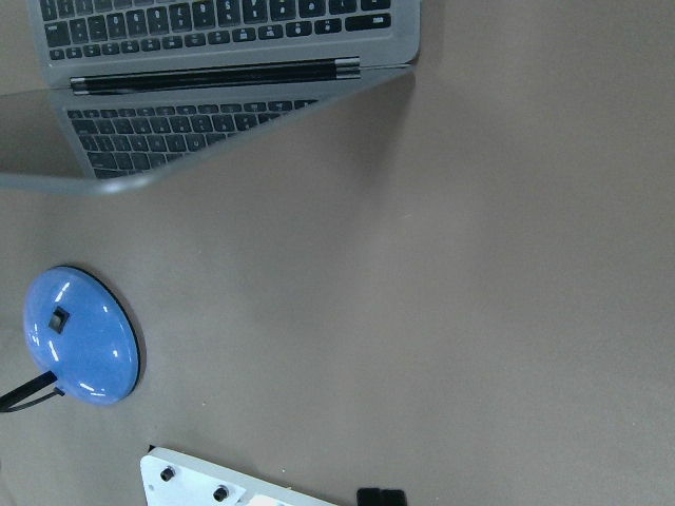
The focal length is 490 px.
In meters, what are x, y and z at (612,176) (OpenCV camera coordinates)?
(0.136, -0.037, 0.242)

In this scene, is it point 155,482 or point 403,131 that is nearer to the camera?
point 403,131

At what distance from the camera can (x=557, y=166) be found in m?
0.251

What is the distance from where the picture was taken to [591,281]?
0.854 ft

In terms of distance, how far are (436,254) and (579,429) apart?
0.435 feet

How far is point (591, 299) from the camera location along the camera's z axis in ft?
0.863

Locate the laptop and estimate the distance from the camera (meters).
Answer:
(223, 52), 0.305 meters

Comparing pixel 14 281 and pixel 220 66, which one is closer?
pixel 220 66

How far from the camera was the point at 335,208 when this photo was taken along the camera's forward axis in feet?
1.025

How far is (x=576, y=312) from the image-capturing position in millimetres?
268

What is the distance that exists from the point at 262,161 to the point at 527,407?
0.229m

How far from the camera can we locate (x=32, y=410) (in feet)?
1.800

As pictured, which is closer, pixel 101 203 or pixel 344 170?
pixel 344 170

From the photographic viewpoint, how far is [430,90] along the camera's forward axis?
0.875 feet

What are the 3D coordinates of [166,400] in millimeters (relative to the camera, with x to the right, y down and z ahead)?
(-156, 135, 442)

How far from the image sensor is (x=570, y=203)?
0.254 metres

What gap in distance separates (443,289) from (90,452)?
44.5 centimetres
